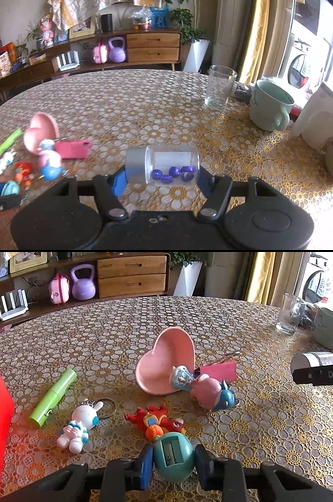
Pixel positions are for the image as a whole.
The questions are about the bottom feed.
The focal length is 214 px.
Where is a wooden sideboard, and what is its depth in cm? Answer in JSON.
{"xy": [130, 275], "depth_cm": 131.6}
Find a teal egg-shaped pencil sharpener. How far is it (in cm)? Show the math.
Pixel: (173, 456)
Opposite edges: (173, 432), (174, 482)
Apparent size = √((174 - 173)² + (482 - 432)²) = 50 px
True size ≈ 3.3 cm
Distance from the camera = focal length · true size / apparent size = 214 · 3.3 / 50 = 14.1 cm
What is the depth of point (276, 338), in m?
0.369
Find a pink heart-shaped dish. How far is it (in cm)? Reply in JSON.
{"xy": [167, 362], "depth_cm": 22.8}
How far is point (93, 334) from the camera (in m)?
0.323
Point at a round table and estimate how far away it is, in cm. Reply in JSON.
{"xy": [119, 334], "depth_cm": 32.8}
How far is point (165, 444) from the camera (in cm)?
13.5
